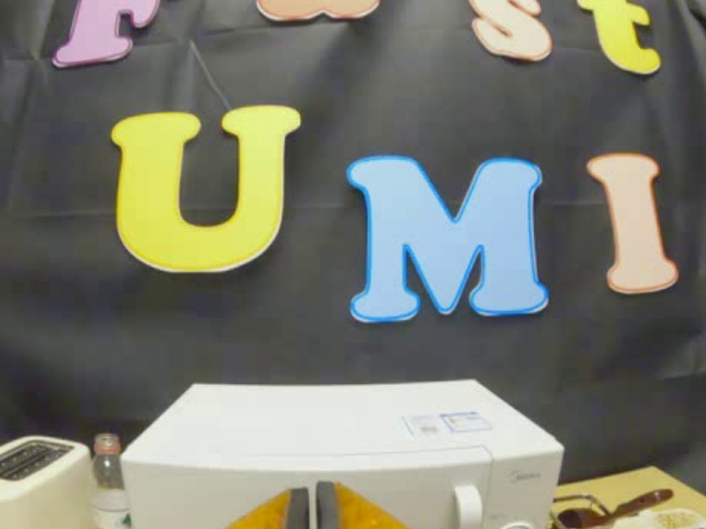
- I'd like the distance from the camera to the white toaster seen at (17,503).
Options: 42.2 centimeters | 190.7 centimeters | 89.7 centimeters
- 42.2 centimeters
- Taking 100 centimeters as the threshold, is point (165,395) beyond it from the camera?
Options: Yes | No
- No
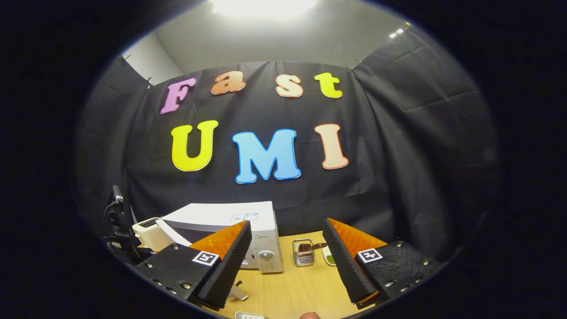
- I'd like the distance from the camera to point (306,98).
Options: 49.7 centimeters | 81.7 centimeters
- 81.7 centimeters
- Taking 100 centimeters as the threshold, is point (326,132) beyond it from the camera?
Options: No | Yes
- No
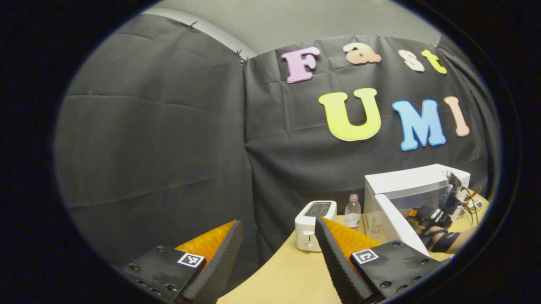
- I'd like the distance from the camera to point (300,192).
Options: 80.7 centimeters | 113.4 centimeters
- 80.7 centimeters
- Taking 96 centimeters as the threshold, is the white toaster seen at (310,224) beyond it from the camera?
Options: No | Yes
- No
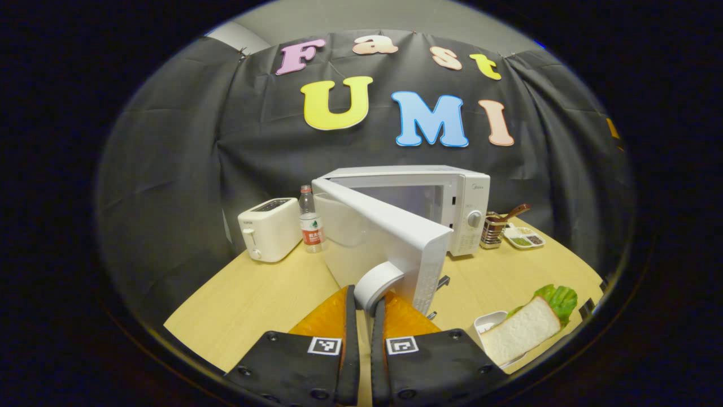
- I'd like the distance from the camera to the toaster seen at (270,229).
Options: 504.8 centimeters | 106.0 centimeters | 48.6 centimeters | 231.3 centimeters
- 48.6 centimeters
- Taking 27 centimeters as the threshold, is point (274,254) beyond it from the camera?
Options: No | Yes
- Yes
